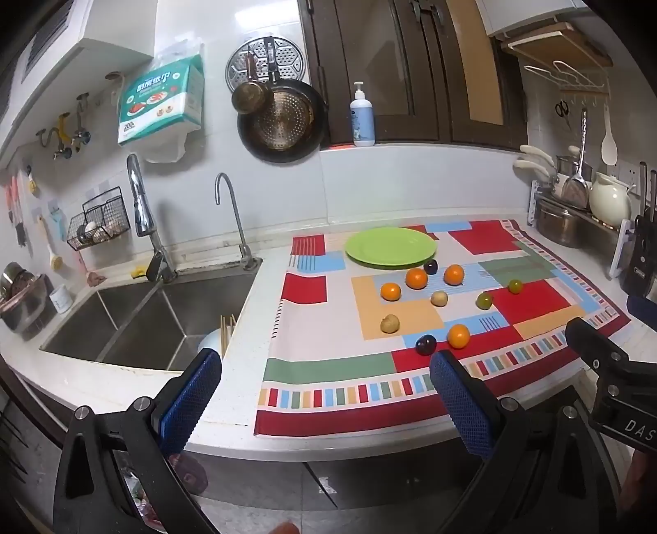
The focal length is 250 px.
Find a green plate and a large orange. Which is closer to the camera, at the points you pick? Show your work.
Green plate: pixel (384, 247), depth: about 60.1 cm
Large orange: pixel (455, 275), depth: about 41.8 cm
Compare the depths: 41.8 < 60.1
Answer: large orange
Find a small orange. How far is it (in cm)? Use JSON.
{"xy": [416, 277], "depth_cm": 42.9}
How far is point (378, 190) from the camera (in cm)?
64.8
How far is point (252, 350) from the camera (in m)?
0.354
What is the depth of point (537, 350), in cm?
26.0
